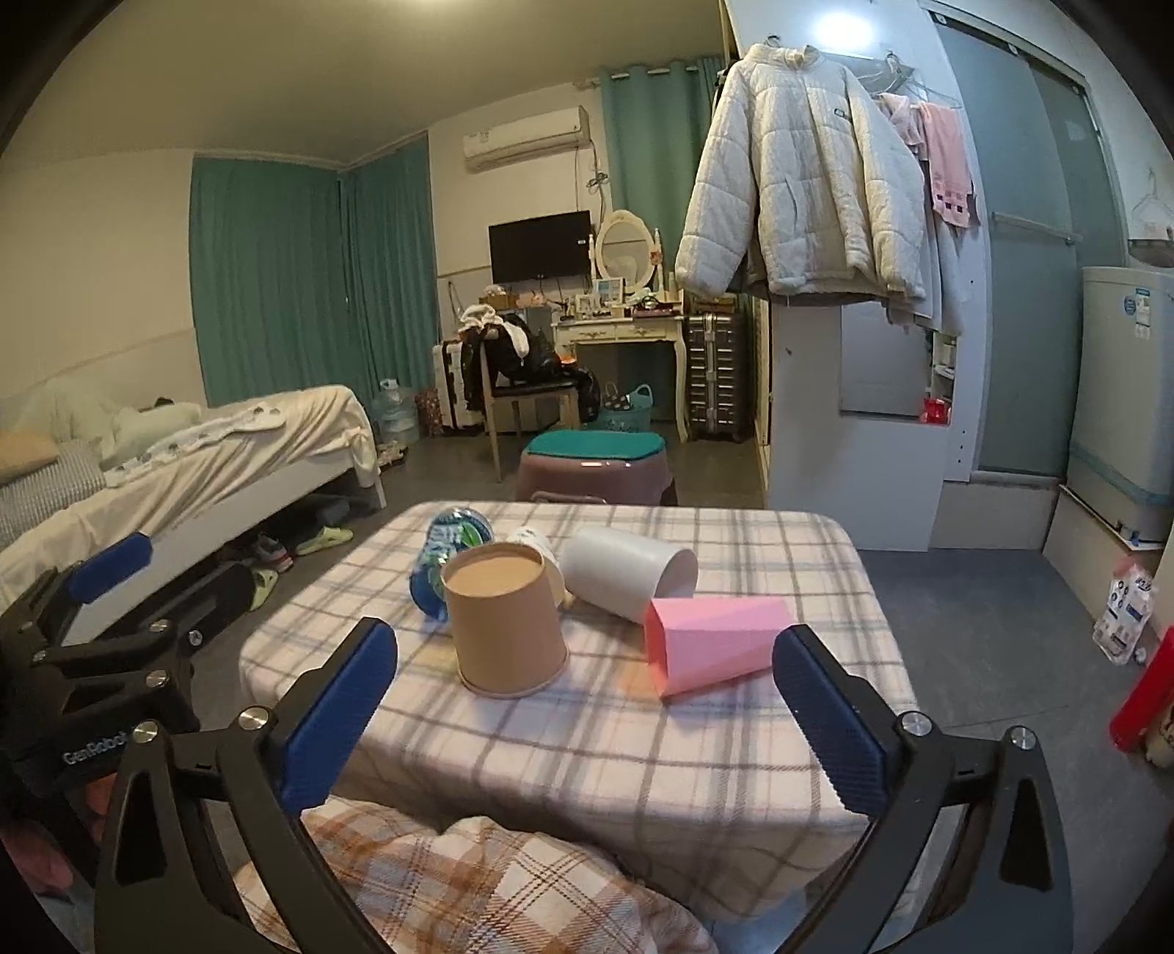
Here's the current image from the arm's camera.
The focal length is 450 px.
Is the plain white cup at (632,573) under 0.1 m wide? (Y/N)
Y
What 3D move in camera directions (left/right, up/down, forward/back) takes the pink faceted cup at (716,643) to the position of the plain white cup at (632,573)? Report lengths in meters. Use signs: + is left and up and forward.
(+0.048, +0.035, +0.070)
